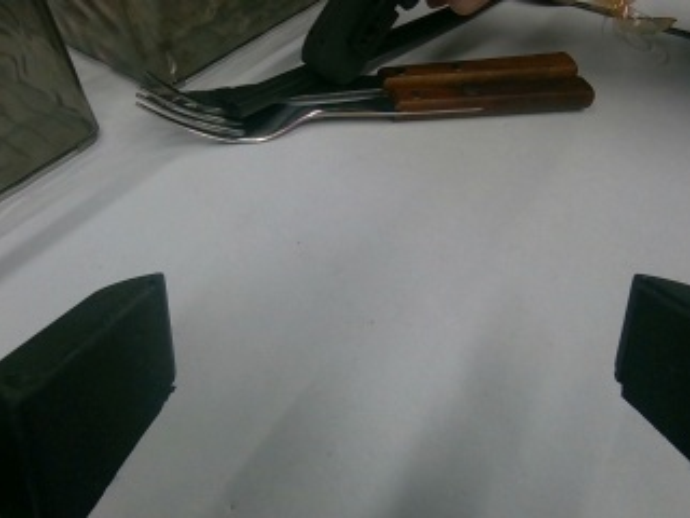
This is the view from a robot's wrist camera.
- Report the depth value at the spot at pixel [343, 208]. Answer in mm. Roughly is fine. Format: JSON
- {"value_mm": 180}
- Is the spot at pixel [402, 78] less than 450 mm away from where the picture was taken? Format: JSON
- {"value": true}
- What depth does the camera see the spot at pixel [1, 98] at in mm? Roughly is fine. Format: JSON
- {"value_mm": 155}
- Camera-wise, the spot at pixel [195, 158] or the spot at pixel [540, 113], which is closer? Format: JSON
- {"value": "spot at pixel [195, 158]"}
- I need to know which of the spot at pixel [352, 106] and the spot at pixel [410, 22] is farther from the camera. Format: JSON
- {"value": "spot at pixel [410, 22]"}
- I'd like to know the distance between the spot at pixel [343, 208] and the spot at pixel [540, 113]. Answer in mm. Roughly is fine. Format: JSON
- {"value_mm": 116}
